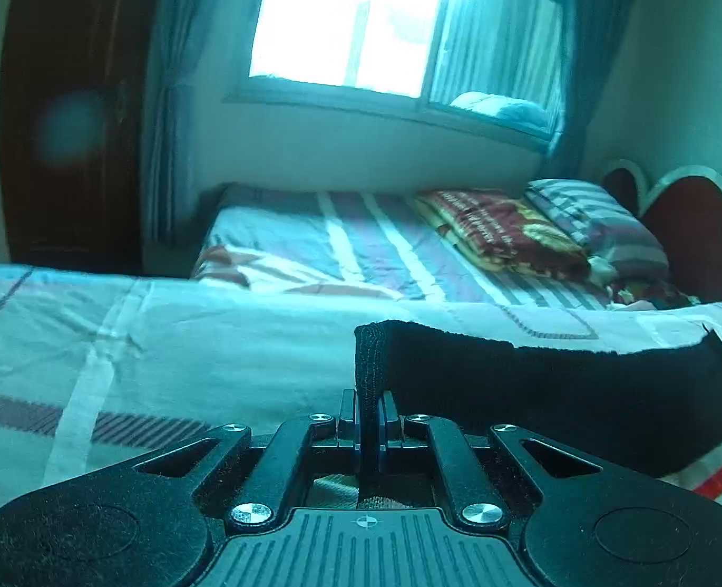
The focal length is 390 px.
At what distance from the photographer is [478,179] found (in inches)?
72.39

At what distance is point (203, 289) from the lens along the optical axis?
1.038 ft

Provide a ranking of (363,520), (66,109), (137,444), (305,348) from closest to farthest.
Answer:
1. (363,520)
2. (137,444)
3. (305,348)
4. (66,109)

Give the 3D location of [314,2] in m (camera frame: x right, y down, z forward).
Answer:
(-0.211, -1.305, 1.416)

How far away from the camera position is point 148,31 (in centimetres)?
119.3

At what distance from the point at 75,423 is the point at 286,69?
1.763m

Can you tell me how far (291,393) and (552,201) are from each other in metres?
1.703

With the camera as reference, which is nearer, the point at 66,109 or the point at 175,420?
the point at 175,420

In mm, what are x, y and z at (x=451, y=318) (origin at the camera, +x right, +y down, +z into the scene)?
(83, 22, 357)

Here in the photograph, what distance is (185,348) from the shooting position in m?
0.248

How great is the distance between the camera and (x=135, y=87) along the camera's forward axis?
1296mm

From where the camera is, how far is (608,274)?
126.9 centimetres

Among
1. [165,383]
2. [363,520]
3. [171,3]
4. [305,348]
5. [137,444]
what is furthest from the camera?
[171,3]

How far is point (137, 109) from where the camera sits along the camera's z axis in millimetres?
1345

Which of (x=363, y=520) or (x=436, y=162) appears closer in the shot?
(x=363, y=520)

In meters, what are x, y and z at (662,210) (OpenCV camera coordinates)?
(1.476, -0.427, 1.497)

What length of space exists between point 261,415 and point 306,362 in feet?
0.184

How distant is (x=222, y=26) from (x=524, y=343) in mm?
1617

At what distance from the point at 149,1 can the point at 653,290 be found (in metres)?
2.383

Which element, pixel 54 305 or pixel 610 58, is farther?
pixel 610 58

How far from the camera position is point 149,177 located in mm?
1401

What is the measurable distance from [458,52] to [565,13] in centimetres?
139.1

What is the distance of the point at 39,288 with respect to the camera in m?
0.263
